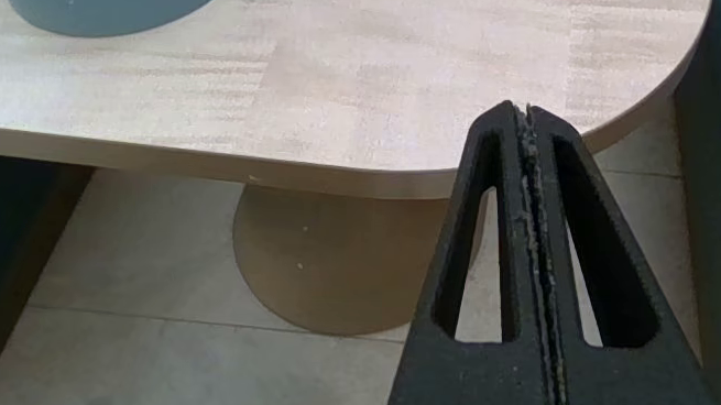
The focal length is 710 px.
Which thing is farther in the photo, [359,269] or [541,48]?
[359,269]

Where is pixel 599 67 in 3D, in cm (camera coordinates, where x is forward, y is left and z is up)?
(29.2, -10.4, 5.8)

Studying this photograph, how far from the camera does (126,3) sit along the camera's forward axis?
32.4 centimetres

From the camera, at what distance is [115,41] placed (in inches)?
13.20

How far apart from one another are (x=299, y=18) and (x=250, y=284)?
2.686 ft

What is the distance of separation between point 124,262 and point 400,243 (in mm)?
433

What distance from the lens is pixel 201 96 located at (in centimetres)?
31.0

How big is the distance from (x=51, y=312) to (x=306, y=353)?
403 millimetres

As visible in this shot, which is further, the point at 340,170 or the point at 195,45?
the point at 195,45

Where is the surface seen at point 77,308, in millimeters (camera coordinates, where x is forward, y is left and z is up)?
(1135, 421, -158)

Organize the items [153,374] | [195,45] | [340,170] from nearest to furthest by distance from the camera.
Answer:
1. [340,170]
2. [195,45]
3. [153,374]

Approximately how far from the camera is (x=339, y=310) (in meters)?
1.058

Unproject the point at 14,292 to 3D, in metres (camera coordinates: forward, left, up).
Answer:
(1.082, 0.487, -0.126)

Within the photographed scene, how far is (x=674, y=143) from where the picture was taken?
43.13 inches

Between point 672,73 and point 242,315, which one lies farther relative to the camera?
point 242,315

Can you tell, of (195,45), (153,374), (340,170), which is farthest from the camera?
(153,374)

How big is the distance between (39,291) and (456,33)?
1021 mm

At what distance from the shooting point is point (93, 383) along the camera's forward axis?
106.7 centimetres

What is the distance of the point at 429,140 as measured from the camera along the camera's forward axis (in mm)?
282

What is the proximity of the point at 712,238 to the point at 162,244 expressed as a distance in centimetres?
82.3

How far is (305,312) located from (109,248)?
34.9 cm

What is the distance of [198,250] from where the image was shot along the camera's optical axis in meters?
1.157

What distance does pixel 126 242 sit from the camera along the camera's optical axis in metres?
1.184
